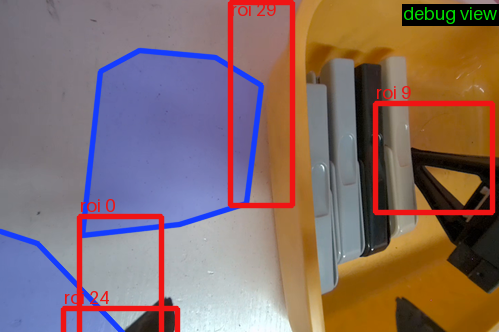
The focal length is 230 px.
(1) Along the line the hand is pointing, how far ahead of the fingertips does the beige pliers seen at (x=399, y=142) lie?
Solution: 11.6 centimeters.
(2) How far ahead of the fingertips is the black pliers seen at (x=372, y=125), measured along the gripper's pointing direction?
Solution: 10.8 centimeters.
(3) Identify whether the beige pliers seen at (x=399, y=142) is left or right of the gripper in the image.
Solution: Right.
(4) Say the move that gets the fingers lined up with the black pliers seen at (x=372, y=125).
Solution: Right: 6.9 centimeters and up: 4.7 centimeters.
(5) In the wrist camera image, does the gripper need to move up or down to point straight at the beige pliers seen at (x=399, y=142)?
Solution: Up.
